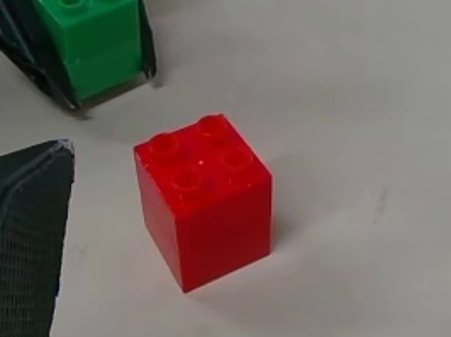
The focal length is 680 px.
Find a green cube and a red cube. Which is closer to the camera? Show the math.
Green cube: at (90, 12), depth: about 24.8 cm
Red cube: at (207, 187), depth: about 18.6 cm
Compare the depths: 18.6 < 24.8
Answer: red cube
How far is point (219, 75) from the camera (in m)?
0.281
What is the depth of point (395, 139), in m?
0.247
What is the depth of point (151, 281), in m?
0.204
